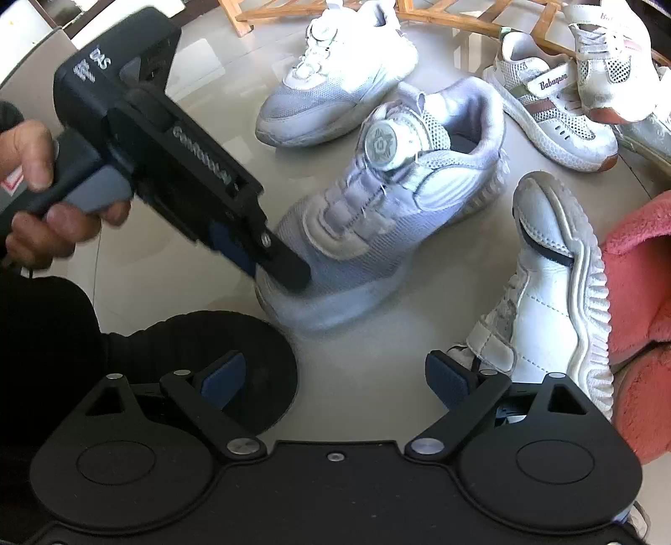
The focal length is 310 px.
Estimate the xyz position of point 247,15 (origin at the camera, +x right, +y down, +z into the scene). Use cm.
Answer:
(-15.7, -46.4, 39.0)

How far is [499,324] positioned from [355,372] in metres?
0.10

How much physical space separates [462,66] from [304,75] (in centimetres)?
18.0

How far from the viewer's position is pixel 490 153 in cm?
13.1

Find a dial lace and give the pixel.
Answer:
(388, 145)

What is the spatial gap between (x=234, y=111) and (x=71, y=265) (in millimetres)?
328

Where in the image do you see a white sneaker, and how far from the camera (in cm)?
[544, 293], 10.1 cm

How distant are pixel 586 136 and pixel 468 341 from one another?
0.19 meters

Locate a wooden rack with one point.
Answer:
[461, 16]

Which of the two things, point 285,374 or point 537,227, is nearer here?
point 537,227

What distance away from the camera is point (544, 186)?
0.347ft

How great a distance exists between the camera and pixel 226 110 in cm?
33.9

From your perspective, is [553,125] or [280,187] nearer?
[553,125]

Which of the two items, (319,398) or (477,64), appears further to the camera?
(477,64)

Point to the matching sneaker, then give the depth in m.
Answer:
(335, 84), 0.226 m

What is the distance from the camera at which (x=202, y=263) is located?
0.836ft

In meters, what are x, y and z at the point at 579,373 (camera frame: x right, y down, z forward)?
(0.091, 0.035, 0.087)

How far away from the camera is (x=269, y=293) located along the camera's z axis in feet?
0.58

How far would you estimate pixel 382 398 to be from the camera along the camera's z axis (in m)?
0.18

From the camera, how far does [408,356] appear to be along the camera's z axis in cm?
18.3

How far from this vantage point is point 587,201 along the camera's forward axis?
17.9cm
